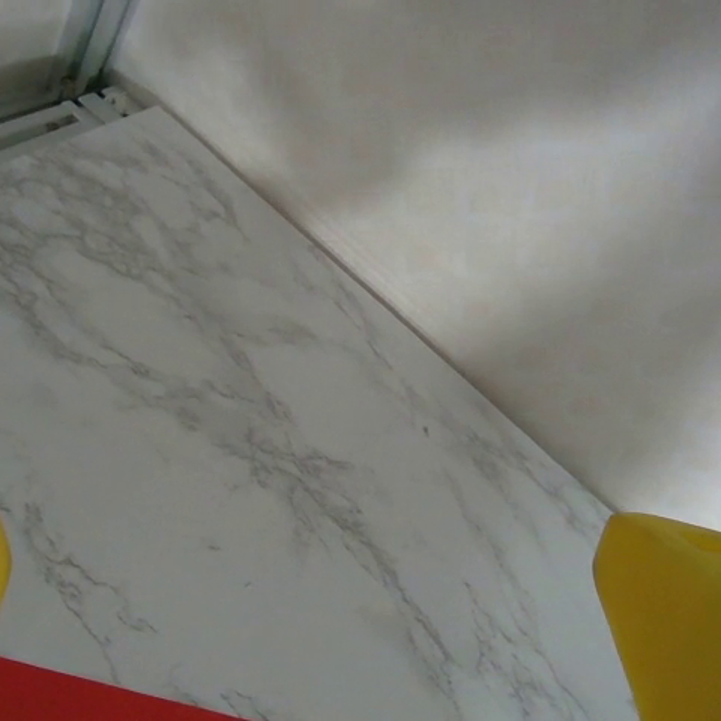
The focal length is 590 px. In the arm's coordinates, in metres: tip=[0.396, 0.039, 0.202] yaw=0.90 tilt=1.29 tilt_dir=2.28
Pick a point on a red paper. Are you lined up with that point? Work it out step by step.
Red paper: at (12, 690)
Going straight down, the gripper lands at: (18, 717)
Offset right in the picture: about -0.005 m
Offset up in the picture: about 0.009 m
Picture right, in the arm's axes = (cos(yaw), sin(yaw)) = (cos(0.90), sin(0.90)) = (0.622, 0.783)
Picture up, in the arm's axes = (-sin(yaw), cos(yaw)) = (-0.783, 0.622)
Move = offset right * picture right + offset up * picture up = -0.005 * (0.622, 0.783) + 0.009 * (-0.783, 0.622) = (-0.010, 0.002) m
Target = tip + move = (0.396, 0.039) + (-0.010, 0.002) = (0.386, 0.041) m
Distance to move = sqrt((-0.010)^2 + 0.002^2) = 0.010 m
Lined up (within 0.02 m)? 0.010 < 0.02, so yes
